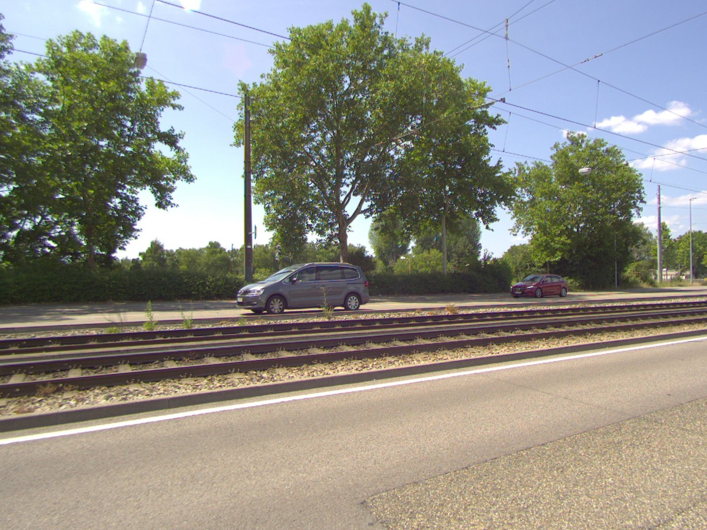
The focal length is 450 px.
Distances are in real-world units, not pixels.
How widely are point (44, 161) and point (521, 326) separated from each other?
2099 centimetres

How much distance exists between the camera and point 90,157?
65.6ft

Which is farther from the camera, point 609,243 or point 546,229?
point 609,243

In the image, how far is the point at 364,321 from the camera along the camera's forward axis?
42.7ft

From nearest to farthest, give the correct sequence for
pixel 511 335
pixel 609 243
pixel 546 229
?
pixel 511 335, pixel 546 229, pixel 609 243

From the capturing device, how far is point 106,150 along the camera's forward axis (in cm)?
2411

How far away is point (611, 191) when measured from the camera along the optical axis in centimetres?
4147

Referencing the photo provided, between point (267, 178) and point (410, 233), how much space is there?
41.2 feet

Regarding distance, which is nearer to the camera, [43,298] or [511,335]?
[511,335]

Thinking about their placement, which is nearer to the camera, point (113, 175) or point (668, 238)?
point (113, 175)

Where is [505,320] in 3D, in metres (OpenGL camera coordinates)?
(4.27, -1.50, -12.60)

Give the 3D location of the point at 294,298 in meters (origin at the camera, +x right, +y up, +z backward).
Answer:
(-1.98, -1.07, -14.88)

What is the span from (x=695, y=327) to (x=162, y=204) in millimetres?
21741

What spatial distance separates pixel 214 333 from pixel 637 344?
8471 millimetres

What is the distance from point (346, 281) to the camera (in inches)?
624

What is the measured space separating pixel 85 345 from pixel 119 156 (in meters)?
16.0

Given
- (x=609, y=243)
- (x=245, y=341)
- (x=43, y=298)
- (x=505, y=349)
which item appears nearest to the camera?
(x=505, y=349)

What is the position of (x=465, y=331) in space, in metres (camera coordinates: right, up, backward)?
(2.71, -1.55, -10.86)

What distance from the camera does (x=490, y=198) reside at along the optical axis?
104 ft

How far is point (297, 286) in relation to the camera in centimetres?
1485

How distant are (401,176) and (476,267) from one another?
12.3 metres

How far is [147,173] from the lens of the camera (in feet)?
82.0

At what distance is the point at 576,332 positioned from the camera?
1050 centimetres
